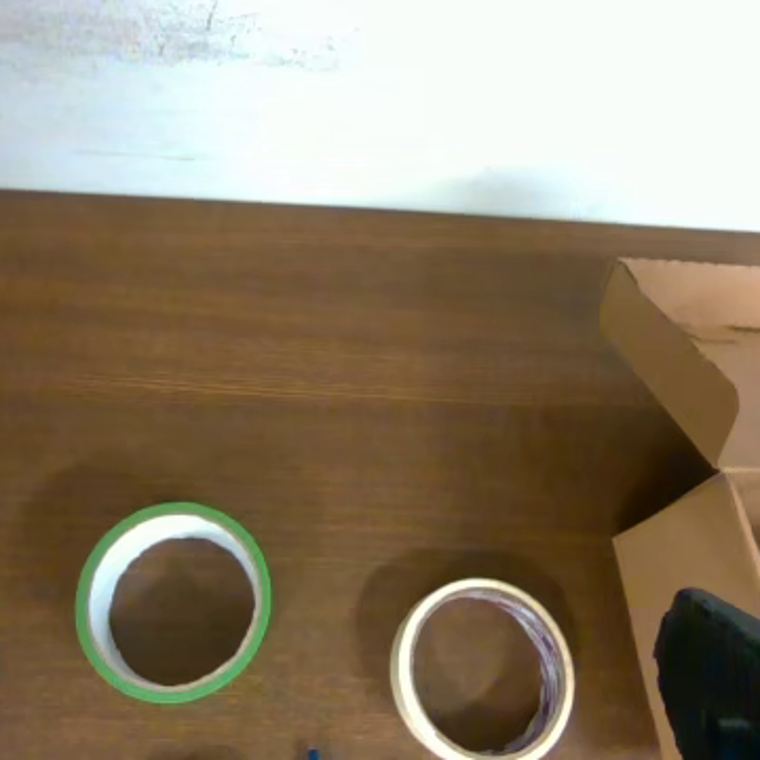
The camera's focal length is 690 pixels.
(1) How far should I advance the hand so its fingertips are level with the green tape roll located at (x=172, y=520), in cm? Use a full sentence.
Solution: The axial distance from the jaws to the green tape roll located at (x=172, y=520) is 20.0 centimetres.
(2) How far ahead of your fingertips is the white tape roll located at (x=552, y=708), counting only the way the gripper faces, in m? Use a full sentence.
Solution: To be level with the white tape roll located at (x=552, y=708), the gripper must still advance 0.165 metres.
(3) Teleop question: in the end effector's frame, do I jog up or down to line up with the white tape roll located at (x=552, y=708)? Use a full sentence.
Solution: For pointing at the white tape roll located at (x=552, y=708), the required vertical shift in the end effector's frame is down.
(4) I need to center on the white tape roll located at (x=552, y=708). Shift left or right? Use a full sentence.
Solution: Horizontally, the white tape roll located at (x=552, y=708) is offset from the gripper to the right.
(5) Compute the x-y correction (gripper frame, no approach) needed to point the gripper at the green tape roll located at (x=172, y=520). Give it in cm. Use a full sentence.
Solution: To center the green tape roll located at (x=172, y=520) on the tool axis, the gripper moves 7.7 centimetres left and 13.6 centimetres down.
